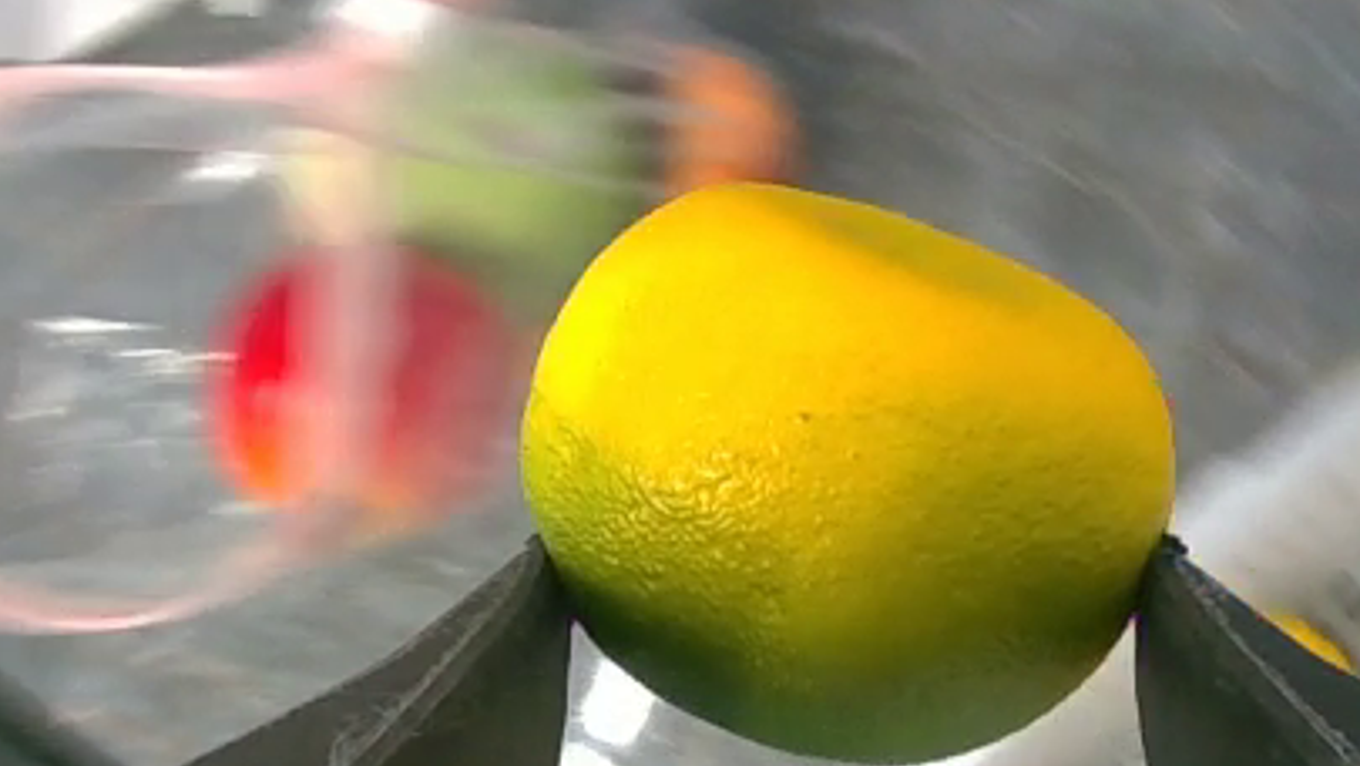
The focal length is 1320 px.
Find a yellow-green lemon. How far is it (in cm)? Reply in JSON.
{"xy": [847, 468], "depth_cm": 12.3}
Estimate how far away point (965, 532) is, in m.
0.125
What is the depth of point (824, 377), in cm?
12.4
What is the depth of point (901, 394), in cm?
12.4
